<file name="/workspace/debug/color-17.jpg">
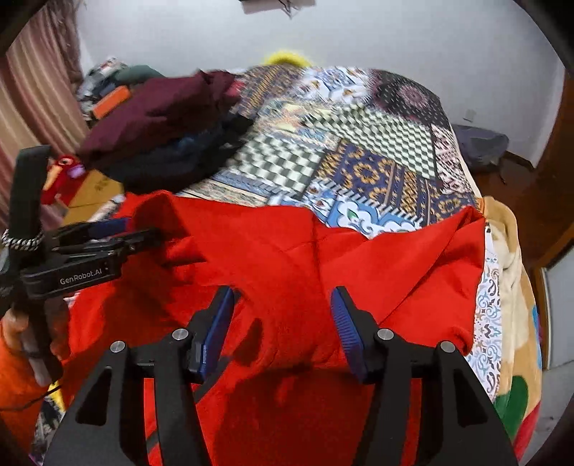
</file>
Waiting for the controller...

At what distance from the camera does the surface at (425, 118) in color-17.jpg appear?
41.7 cm
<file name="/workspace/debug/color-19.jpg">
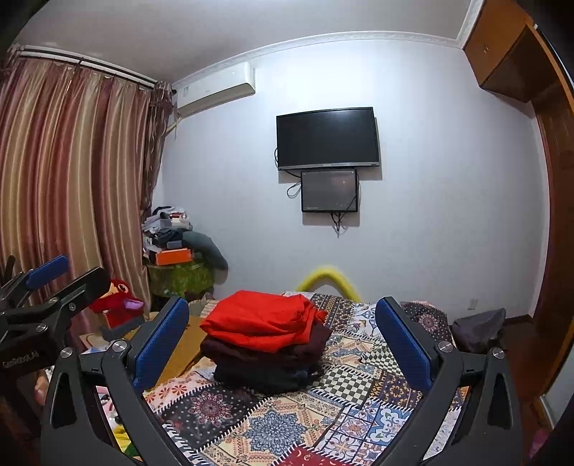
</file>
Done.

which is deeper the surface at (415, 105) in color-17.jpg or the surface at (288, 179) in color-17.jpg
the surface at (415, 105) in color-17.jpg
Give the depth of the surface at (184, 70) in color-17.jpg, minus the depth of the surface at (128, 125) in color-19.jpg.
-32.8 cm
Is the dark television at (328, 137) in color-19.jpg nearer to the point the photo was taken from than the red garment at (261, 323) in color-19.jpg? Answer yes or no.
no
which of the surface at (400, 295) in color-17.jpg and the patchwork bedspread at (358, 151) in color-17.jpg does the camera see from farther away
the patchwork bedspread at (358, 151) in color-17.jpg
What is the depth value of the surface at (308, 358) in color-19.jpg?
43.2 cm
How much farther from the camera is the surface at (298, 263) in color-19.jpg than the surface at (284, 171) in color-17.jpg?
134.6 cm
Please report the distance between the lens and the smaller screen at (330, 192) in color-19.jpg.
143.4 cm
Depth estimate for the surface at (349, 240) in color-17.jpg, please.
20.1 cm
